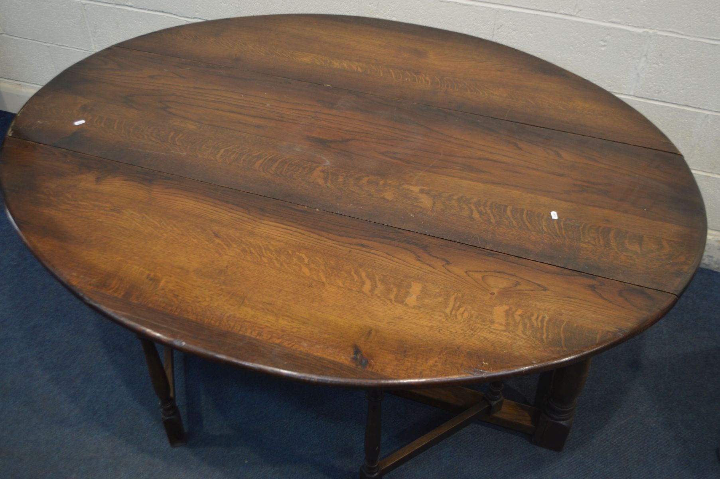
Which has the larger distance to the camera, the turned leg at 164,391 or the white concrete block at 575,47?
The white concrete block
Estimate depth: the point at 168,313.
Approx. 1.77 metres
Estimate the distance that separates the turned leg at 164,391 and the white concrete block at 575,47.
Approx. 1.57 metres
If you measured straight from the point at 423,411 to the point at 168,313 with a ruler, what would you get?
Approx. 1.01 metres
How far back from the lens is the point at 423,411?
Approx. 2.53 metres
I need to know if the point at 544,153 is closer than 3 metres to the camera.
Yes
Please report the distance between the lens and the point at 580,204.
Approx. 2.01 metres
